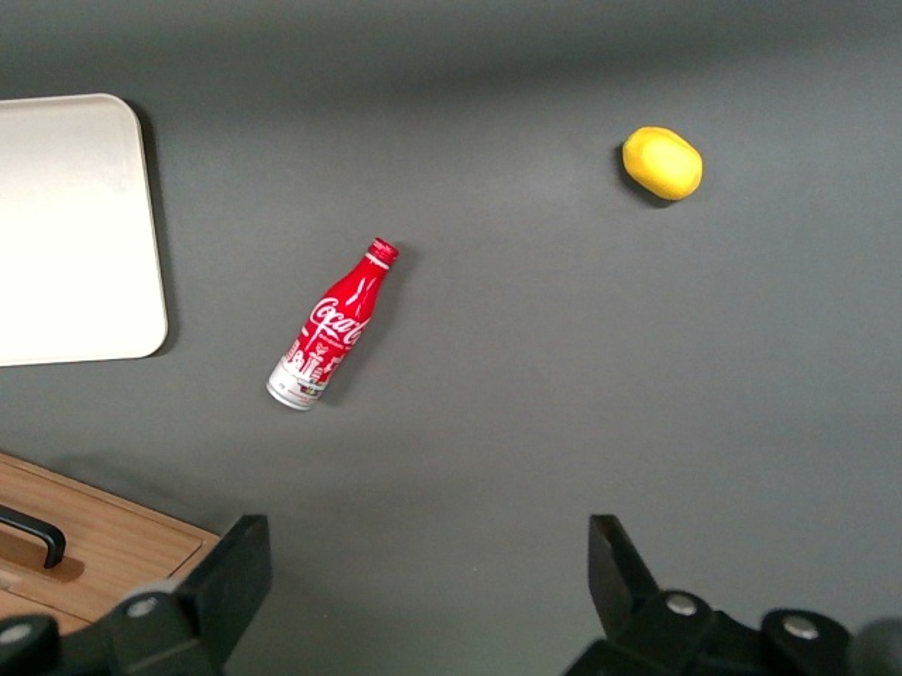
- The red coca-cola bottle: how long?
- about 19.6 centimetres
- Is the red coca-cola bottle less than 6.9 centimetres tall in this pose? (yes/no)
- yes
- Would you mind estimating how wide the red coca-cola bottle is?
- about 5.3 centimetres
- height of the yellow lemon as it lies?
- about 3.9 centimetres
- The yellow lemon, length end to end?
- about 8.0 centimetres
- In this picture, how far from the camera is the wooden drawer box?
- about 53.6 centimetres
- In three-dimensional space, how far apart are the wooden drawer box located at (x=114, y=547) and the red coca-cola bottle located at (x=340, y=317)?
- about 32.3 centimetres
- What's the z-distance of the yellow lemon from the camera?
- about 50.7 centimetres
